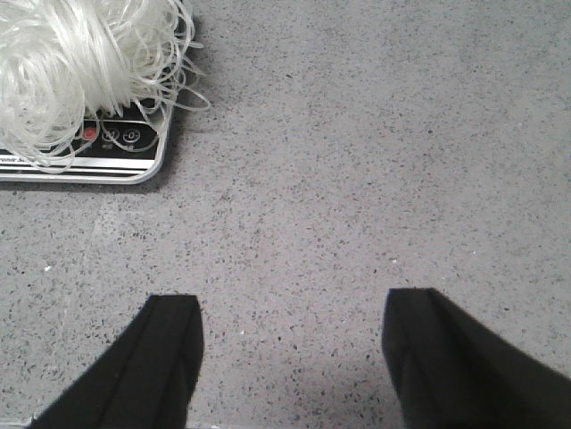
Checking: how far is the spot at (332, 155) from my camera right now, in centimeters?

Looks like 33.4 centimeters.

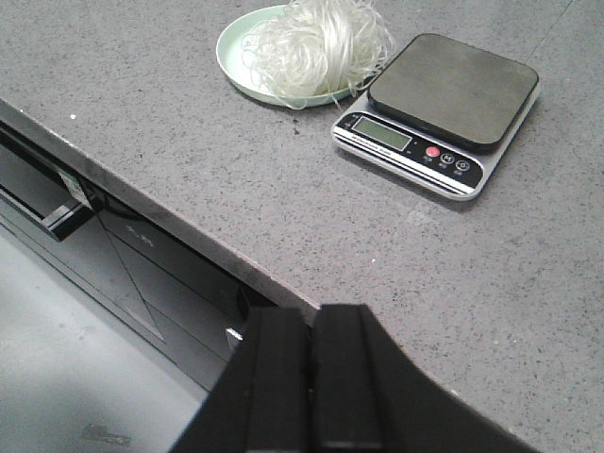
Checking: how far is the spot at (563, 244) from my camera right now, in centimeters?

Looks like 39.0 centimeters.

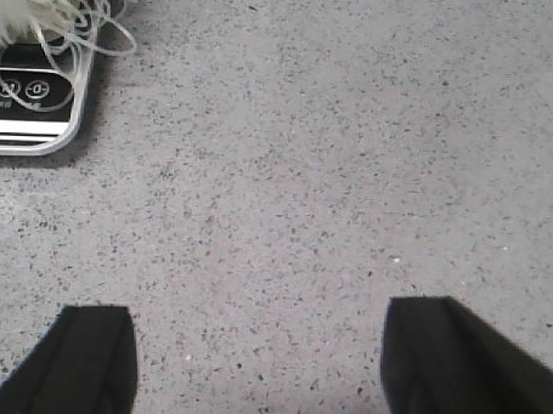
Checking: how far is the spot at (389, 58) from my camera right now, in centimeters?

Looks like 35.9 centimeters.

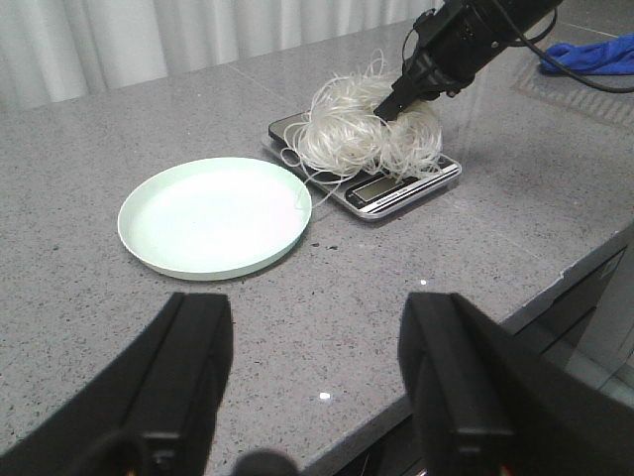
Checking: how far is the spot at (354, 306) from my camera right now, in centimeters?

Looks like 39.6 centimeters.

